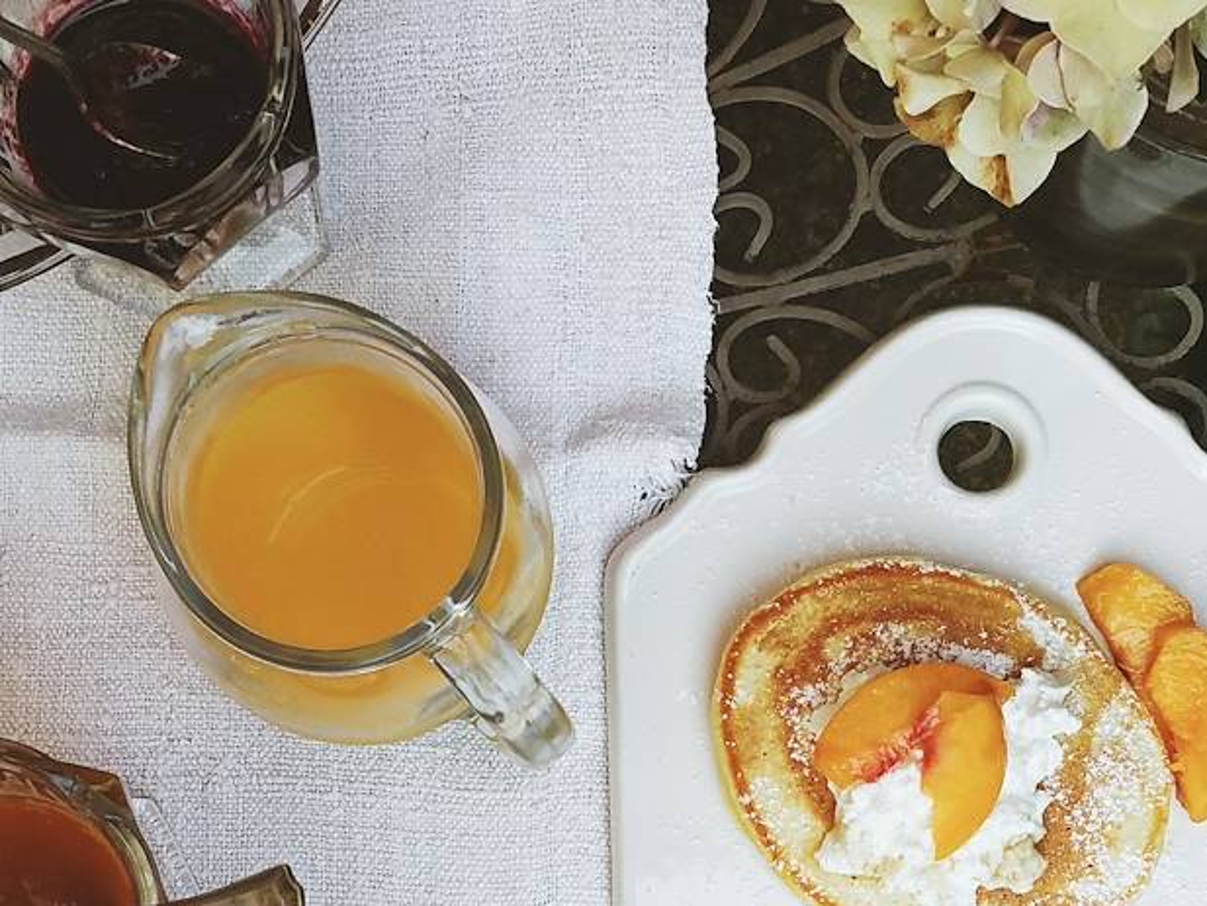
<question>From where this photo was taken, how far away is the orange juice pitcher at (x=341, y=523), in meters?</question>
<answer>Roughly 0.604 m from the viewpoint.</answer>
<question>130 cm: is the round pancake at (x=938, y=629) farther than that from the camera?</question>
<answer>No</answer>
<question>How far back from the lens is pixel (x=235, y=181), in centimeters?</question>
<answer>I'd say 59.2 cm.</answer>
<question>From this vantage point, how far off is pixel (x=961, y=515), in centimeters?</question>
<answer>Around 67.7 cm.</answer>
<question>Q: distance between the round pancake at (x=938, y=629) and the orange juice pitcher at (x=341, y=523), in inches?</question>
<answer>About 6.1 in, straight-line.</answer>
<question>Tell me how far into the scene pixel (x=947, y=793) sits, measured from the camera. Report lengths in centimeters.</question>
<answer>Around 63.0 cm.</answer>
